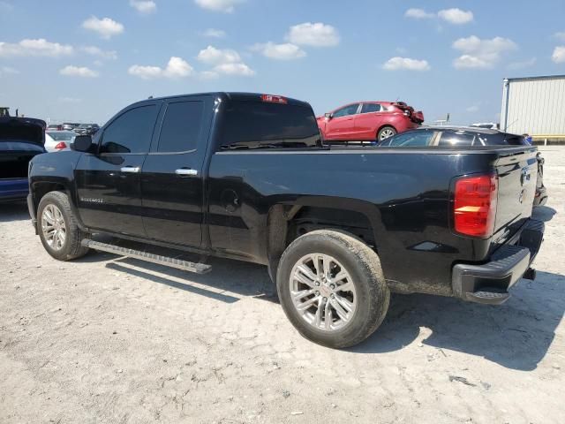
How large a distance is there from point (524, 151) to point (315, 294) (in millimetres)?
1993

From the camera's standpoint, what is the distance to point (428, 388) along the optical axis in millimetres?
2885

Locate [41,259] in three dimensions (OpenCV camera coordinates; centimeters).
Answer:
(-313, 61, 586)

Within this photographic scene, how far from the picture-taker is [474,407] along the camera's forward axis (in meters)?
2.67

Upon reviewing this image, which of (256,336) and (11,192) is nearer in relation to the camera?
(256,336)

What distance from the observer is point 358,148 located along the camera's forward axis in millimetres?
3920

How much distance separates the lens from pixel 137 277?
509 centimetres

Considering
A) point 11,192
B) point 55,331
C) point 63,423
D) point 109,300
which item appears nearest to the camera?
point 63,423

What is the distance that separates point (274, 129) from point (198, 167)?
99cm

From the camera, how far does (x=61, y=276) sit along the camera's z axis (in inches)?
203

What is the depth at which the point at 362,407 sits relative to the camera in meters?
2.69

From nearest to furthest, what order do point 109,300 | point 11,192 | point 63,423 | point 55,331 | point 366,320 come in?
point 63,423, point 366,320, point 55,331, point 109,300, point 11,192

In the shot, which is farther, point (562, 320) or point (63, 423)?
point (562, 320)

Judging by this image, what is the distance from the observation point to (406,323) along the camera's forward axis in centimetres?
382

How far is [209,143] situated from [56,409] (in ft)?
7.77

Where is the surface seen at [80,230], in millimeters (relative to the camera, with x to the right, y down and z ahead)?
(-2464, 221, 5512)

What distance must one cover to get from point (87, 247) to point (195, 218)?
2.27 m

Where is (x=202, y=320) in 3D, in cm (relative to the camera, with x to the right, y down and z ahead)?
(-70, 94, 394)

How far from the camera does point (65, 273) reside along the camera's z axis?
525 centimetres

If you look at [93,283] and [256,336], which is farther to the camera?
[93,283]

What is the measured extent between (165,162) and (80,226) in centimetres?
184

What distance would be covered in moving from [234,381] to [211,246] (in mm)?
1455

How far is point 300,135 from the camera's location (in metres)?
4.97
